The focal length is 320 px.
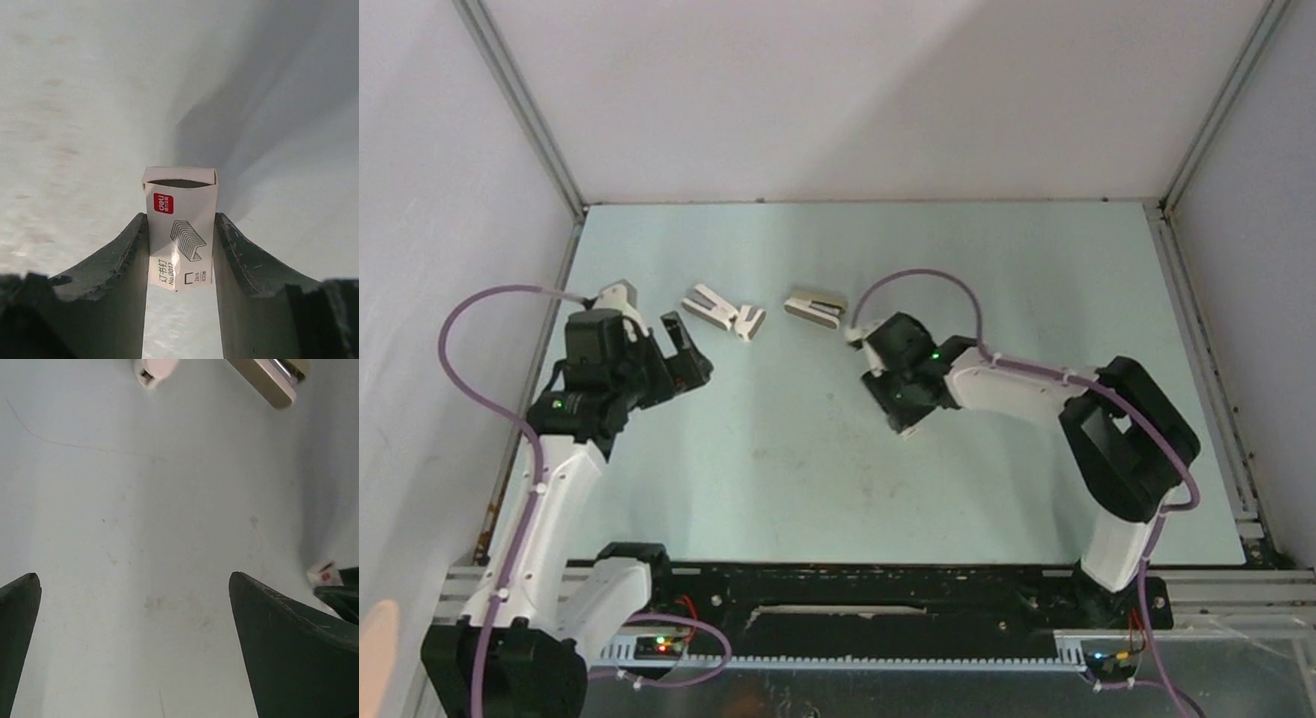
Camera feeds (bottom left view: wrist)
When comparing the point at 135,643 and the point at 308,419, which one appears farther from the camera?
the point at 308,419

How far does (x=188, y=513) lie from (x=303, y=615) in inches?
9.72

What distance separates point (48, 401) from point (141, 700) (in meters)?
0.301

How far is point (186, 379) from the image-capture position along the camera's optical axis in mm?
325

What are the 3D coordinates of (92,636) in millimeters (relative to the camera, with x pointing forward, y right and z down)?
(297, -83, 93)

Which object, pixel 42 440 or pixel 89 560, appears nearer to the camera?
pixel 42 440

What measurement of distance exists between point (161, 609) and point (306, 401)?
0.979 feet

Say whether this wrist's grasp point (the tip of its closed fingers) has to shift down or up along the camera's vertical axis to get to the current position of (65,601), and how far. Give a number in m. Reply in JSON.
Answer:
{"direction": "down", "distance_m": 0.040}

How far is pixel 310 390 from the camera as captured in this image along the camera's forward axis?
0.404 m

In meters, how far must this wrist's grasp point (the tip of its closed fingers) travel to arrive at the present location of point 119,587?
0.166

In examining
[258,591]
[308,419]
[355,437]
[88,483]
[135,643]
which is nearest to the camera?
[258,591]

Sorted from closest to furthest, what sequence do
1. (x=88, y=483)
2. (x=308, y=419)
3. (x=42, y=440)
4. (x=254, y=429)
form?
1. (x=42, y=440)
2. (x=88, y=483)
3. (x=254, y=429)
4. (x=308, y=419)

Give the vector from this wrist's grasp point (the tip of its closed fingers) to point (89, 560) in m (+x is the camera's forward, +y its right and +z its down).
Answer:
(0.143, -0.063, 0.002)

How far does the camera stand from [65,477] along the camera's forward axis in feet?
0.906

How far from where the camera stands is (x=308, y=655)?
0.085m

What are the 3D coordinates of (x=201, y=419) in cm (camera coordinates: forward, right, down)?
(33.7, 2.1, -12.3)

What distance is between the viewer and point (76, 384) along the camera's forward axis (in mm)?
275

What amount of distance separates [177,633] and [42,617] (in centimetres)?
14.0

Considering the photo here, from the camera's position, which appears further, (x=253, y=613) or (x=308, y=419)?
(x=308, y=419)

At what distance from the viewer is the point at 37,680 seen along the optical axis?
27.5 centimetres

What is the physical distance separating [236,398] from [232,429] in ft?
0.110

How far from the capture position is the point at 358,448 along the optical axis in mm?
450

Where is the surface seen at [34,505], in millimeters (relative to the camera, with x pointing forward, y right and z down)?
(265, -126, -28)

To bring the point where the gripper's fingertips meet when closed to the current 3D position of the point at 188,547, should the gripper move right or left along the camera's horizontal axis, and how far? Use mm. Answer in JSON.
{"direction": "right", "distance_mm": 30}

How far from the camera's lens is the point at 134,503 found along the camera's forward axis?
1.012 feet

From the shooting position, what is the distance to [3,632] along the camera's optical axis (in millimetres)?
100

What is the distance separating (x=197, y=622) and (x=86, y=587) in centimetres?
12.9
